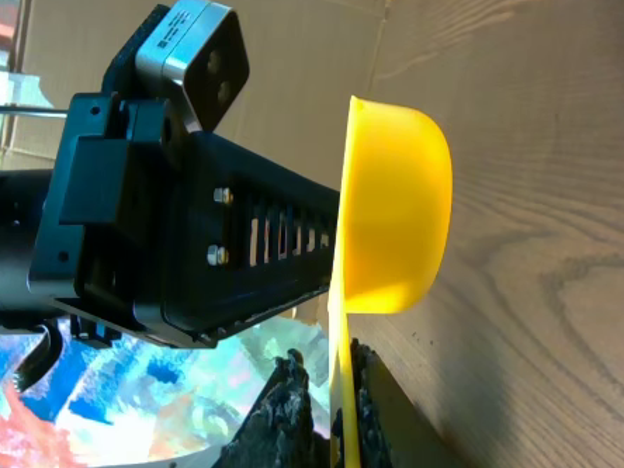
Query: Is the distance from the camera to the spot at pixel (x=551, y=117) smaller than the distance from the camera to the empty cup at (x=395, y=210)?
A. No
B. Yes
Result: A
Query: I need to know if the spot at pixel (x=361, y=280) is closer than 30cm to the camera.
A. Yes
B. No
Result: A
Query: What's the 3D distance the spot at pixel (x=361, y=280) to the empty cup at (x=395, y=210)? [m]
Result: 0.021m
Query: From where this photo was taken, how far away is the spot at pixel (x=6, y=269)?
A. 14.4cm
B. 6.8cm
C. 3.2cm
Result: A
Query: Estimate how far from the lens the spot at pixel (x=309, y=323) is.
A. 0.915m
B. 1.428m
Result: A
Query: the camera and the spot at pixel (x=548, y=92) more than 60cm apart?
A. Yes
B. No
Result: B
